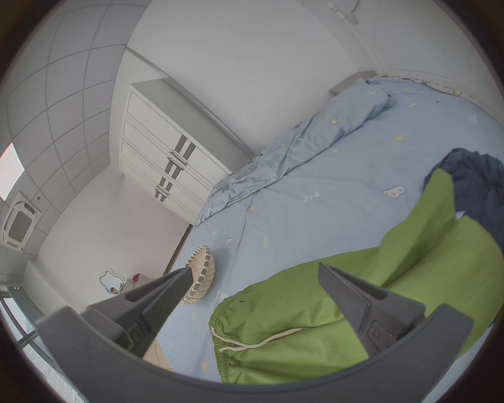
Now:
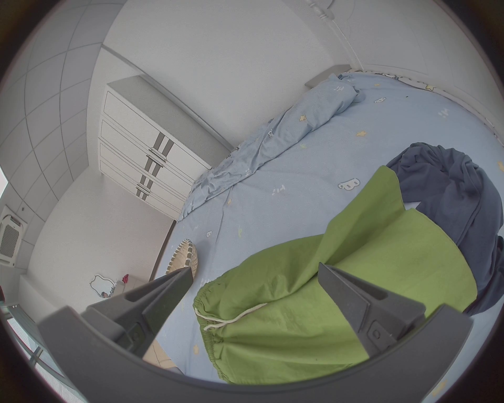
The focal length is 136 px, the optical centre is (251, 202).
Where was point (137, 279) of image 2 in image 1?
[148, 279]
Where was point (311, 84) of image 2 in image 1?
[337, 90]
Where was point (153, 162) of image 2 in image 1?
[174, 165]
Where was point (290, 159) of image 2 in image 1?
[323, 164]
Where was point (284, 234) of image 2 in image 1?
[322, 247]
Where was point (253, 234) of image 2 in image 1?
[282, 245]
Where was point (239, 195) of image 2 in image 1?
[264, 201]
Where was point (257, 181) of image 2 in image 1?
[285, 187]
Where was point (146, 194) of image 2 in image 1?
[164, 196]
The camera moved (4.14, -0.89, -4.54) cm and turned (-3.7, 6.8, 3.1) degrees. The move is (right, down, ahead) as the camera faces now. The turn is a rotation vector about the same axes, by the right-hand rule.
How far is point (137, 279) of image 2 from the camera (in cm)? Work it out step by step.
Same point in image 1: (148, 279)
Lens distortion: too large to triangulate
Depth by eye ≈ 205.3 cm
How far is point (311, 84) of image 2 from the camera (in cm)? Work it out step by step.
Same point in image 1: (337, 90)
Lens distortion: too large to triangulate
Depth by eye ≈ 88.9 cm
